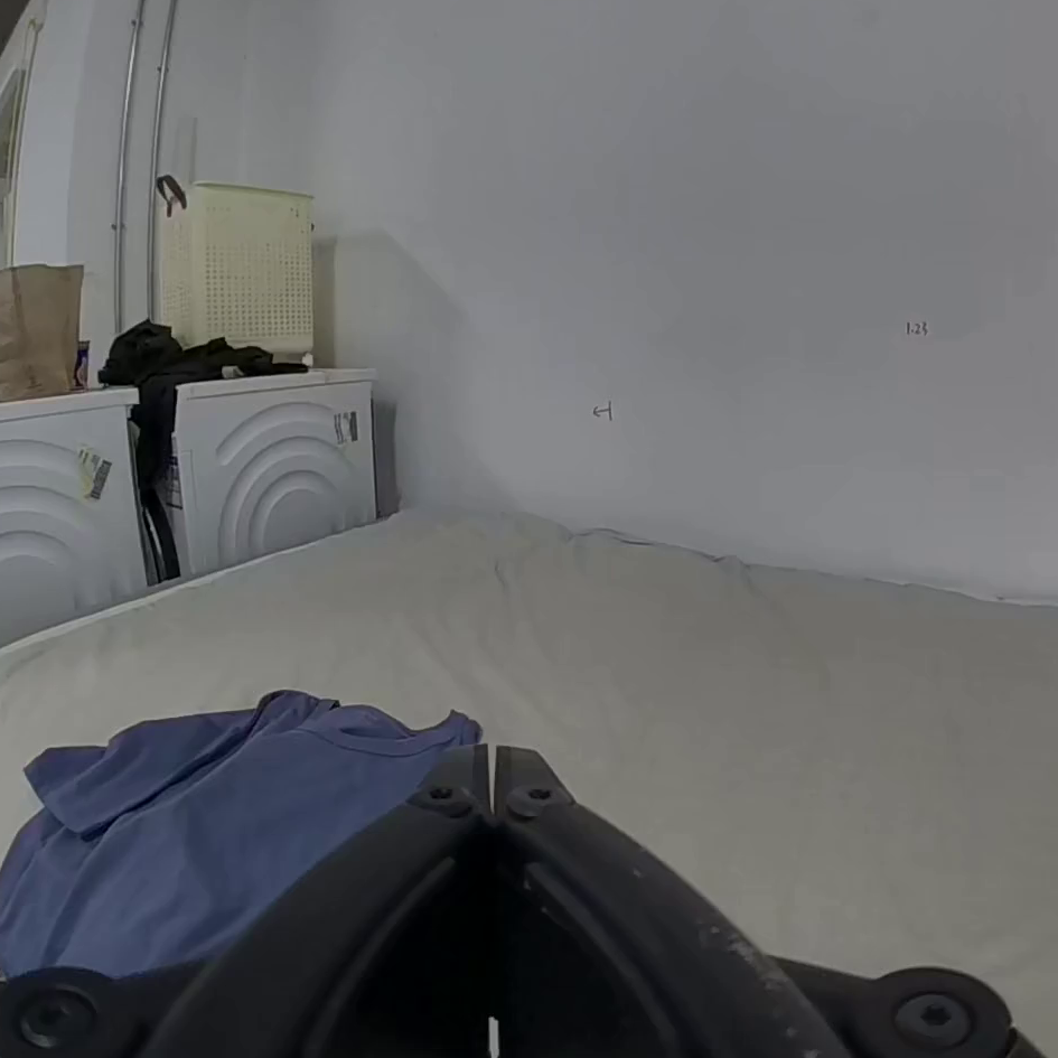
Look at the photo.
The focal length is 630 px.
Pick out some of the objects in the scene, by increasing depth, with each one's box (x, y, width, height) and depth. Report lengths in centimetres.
black cloth: [99, 321, 206, 256], 128.4 cm
white washing machine: [167, 369, 209, 206], 134.7 cm
cream plastic basket: [156, 182, 157, 179], 146.3 cm

